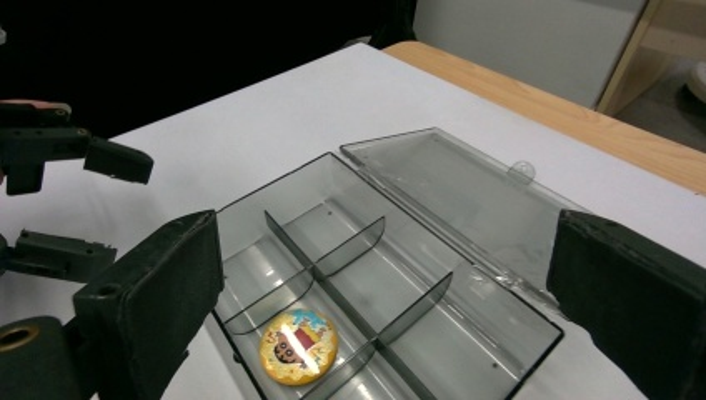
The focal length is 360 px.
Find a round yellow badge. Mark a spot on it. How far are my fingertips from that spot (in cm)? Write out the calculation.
Where the fingertips would meet: pixel (381, 220), depth ≈ 11.2 cm
Round yellow badge: pixel (300, 337), depth ≈ 20.5 cm
Forward = object depth − fingertip depth = 20.5 − 11.2 = 9.3 cm
Right of the fingertips ≈ -3.8 cm
Down from the fingertips ≈ 7.2 cm
Total distance = √(forward² + right² + down²) = √(9.3² + (-3.8)² + 7.2²) = 12.4 cm
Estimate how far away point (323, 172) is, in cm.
26.9
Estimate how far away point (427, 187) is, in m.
0.253
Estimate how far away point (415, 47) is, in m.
0.532
